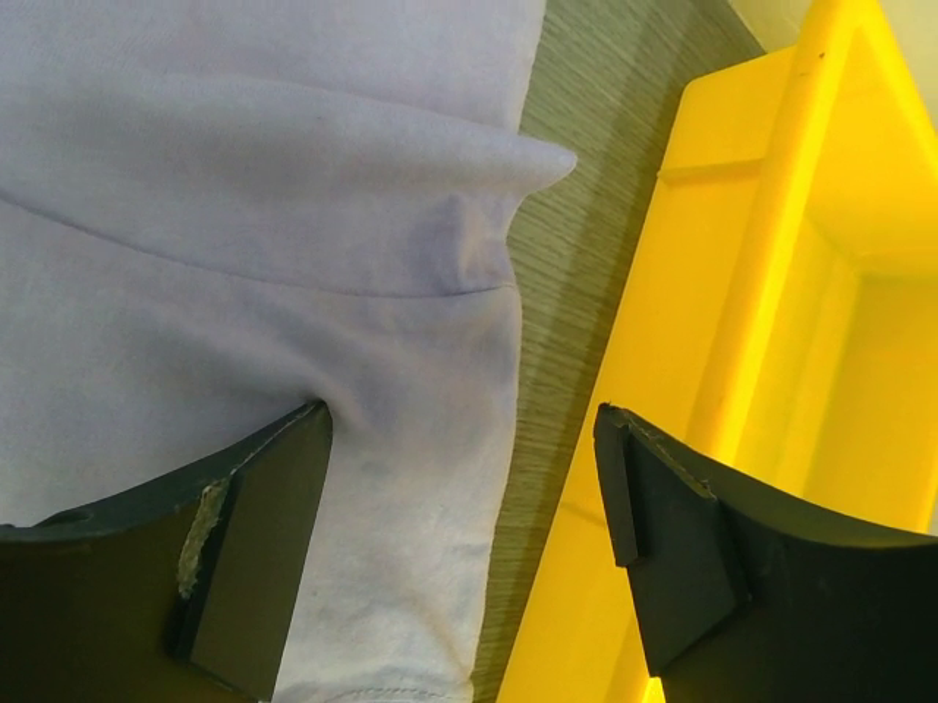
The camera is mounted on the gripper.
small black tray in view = No.
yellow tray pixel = <735, 295>
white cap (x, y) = White cap not visible.
